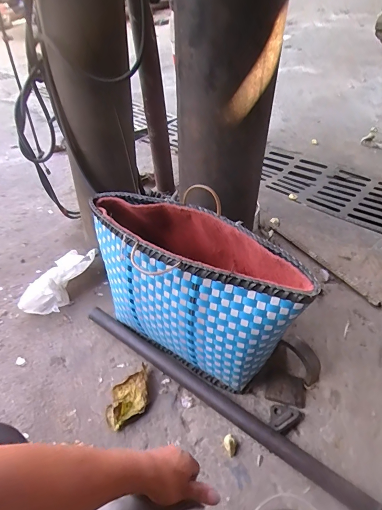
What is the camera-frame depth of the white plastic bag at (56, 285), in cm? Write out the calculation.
Opposite edges: (25, 313), (97, 249)
Actual size parallel to the image plane ≈ 32.7 cm
Size in the image = √((97 - 25)² + (313 - 249)²) = 96 px
Focal length ≈ 340 px
Distance = focal length × actual size / size in the image = 340 × 32.7 / 96 = 115.8 cm
